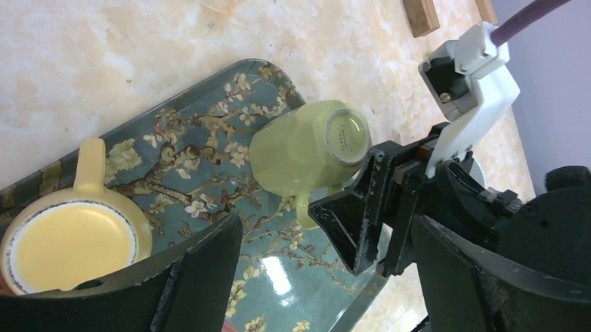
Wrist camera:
<question>Sweeping your eyes across from the right edge, would the floral tray at (179, 162) be seen after or before the midpoint?
A. before
B. after</question>
<answer>B</answer>
<question>If arms enter from the left and right edges of the photo and the nearer arm always does the grasp, should the left arm take the floral tray at (179, 162)?
A. no
B. yes</question>
<answer>B</answer>
